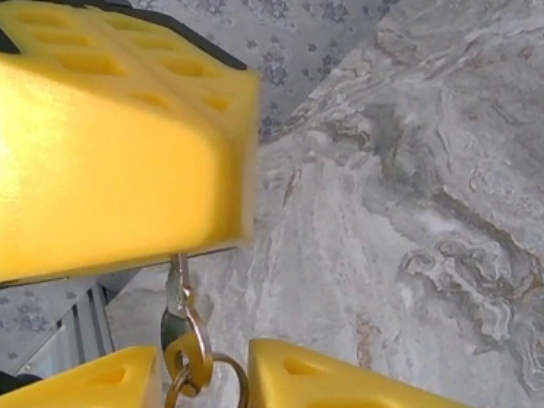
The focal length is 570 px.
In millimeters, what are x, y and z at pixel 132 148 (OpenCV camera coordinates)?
(-18, -7, 72)

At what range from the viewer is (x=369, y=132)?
1.909ft

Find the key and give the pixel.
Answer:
(179, 306)

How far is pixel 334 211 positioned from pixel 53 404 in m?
0.477

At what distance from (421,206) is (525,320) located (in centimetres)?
13.2

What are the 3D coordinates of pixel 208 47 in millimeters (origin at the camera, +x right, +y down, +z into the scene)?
(-13, -32, 112)

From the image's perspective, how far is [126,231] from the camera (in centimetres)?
7.5

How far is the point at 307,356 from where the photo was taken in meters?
0.087

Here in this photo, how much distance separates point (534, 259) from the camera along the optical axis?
0.387 m

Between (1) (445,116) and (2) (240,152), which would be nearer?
(2) (240,152)

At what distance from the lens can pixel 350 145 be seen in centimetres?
59.0

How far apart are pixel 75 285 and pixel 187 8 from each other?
1.295 feet

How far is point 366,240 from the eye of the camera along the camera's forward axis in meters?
0.492

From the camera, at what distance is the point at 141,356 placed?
8.5 cm

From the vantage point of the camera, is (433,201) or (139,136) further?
(433,201)

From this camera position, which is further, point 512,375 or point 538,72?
point 538,72

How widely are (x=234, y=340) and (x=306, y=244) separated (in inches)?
4.20

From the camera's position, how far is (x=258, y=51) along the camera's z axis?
732 millimetres
